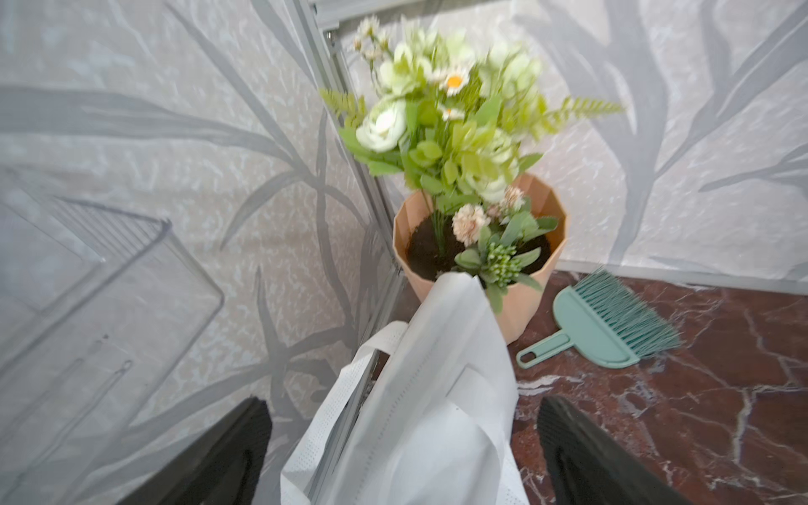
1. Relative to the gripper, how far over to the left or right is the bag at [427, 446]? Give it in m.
right by 0.016
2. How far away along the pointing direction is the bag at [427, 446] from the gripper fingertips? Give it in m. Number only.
0.047
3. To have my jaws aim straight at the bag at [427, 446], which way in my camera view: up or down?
down
